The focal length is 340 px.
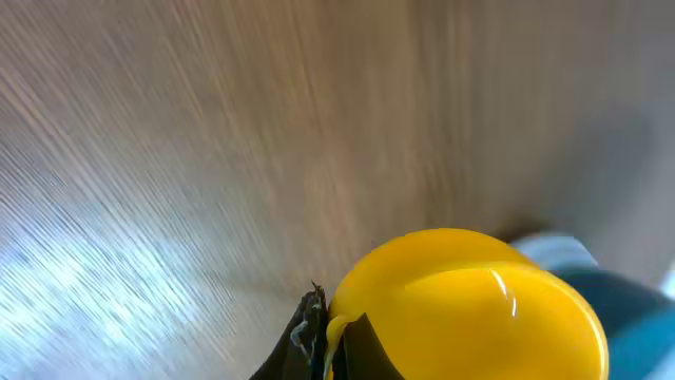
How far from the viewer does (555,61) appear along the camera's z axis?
0.21m

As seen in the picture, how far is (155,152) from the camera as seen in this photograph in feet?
0.50

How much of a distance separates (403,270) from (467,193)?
177 millimetres

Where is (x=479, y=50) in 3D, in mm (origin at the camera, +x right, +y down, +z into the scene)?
(79, -78, 190)

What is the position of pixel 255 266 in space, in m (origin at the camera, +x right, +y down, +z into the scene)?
(-0.049, 0.045, 0.205)

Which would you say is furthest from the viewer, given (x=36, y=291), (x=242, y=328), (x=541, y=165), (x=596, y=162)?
(x=596, y=162)

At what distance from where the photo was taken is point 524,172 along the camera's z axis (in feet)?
0.84

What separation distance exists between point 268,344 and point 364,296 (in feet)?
0.62

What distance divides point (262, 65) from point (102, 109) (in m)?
0.07

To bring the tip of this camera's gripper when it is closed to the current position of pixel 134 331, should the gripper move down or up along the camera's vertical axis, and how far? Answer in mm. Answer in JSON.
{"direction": "down", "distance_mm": 47}

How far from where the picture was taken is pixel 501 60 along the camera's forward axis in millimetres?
199

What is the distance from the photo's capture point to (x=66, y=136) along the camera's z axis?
0.450 ft

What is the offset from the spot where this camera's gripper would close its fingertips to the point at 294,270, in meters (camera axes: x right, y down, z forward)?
(-0.027, 0.017, 0.123)

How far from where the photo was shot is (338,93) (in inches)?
6.74

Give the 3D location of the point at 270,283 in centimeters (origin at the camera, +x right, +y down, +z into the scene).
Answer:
(-4.2, 5.8, 21.5)

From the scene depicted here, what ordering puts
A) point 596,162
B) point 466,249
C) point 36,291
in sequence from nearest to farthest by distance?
1. point 466,249
2. point 36,291
3. point 596,162

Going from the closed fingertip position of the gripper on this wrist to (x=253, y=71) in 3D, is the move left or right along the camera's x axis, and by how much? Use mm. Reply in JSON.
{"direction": "left", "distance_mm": 36}

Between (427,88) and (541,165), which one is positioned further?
(541,165)

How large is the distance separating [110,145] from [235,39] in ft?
0.23

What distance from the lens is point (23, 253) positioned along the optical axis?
0.501 ft

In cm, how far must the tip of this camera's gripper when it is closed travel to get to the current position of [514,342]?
5.8

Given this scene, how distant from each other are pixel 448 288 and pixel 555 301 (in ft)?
0.10

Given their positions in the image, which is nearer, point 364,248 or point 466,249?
point 466,249

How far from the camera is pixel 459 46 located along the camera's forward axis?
0.18 m

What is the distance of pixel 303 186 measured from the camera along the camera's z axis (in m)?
0.19

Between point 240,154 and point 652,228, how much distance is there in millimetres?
479
